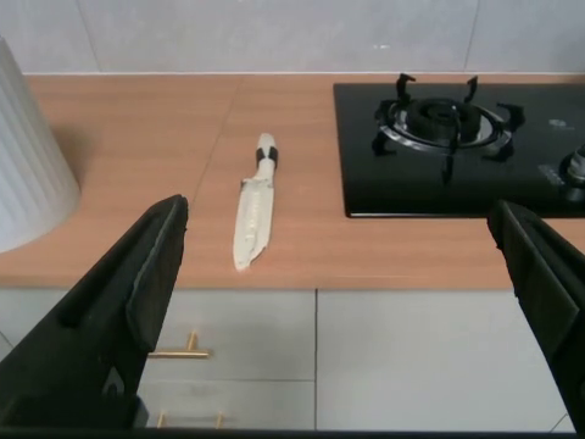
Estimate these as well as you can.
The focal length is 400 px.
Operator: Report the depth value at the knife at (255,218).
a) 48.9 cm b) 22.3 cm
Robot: a
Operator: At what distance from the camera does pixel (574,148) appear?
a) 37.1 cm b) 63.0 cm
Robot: b
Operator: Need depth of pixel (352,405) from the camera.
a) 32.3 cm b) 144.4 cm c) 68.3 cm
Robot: c
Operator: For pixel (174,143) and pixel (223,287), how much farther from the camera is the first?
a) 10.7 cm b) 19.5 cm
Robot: b
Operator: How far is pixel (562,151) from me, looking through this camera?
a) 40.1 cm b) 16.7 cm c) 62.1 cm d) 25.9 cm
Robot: c
